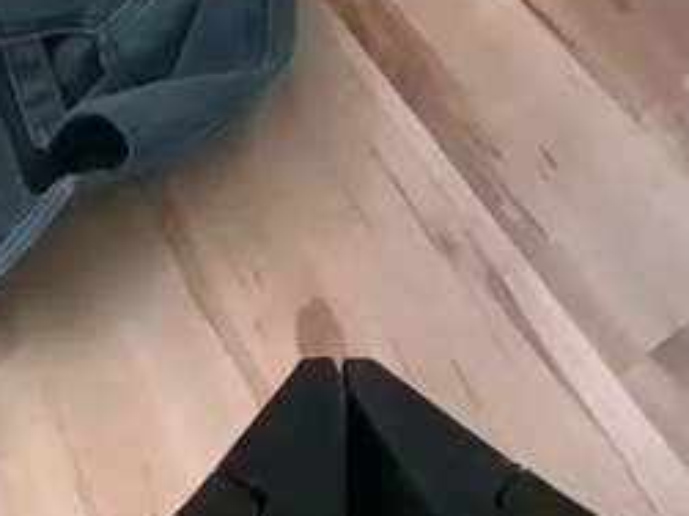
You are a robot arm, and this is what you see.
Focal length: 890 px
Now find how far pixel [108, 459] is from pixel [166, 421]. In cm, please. about 3.1 centimeters
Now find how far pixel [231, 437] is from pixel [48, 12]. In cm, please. about 19.5 centimeters
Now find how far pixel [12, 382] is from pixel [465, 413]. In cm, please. about 19.7 centimeters
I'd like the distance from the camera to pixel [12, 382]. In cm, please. about 35.3 centimeters
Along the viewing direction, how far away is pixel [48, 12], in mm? about 358 millimeters
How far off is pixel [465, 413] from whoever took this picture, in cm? about 25.1 centimeters
